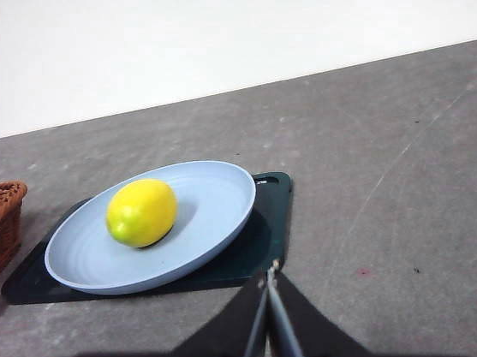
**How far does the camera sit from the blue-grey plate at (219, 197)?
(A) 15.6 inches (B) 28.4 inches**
(A)

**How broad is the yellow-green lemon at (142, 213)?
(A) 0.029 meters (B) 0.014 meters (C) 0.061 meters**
(C)

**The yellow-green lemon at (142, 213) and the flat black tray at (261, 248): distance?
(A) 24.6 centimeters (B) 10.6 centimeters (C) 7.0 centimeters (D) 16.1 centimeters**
(B)

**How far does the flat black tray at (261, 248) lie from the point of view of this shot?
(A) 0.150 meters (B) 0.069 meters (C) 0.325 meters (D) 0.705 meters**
(C)

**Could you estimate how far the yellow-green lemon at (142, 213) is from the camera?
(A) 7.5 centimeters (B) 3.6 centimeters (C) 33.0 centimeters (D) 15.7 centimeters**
(C)

